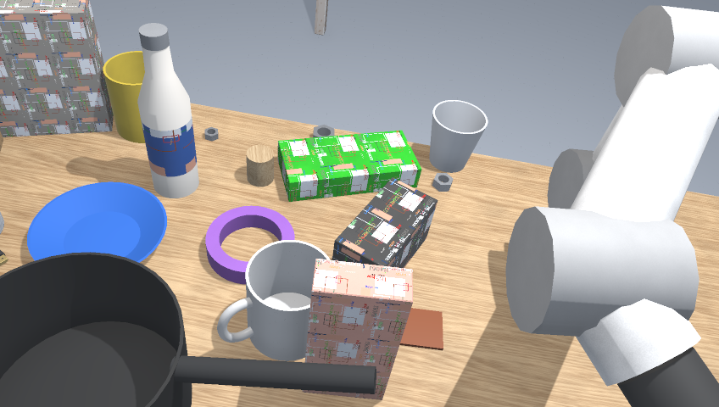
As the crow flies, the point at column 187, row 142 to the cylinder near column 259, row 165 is ten centimetres.
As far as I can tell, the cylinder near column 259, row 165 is seventy-seven centimetres from the camera.
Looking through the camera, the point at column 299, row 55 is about two hundred forty-nine centimetres away.
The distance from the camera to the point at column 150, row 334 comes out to sixty-two centimetres.
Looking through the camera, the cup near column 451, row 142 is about eighty-two centimetres away.
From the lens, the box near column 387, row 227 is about sixty-seven centimetres away.
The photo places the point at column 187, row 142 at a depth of seventy-two centimetres.
